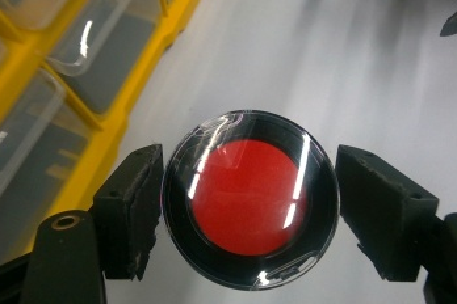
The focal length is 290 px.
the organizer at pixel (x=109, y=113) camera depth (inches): 9
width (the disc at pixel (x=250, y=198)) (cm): 5
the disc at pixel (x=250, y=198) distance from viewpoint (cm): 8
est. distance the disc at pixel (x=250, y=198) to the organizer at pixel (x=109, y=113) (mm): 175
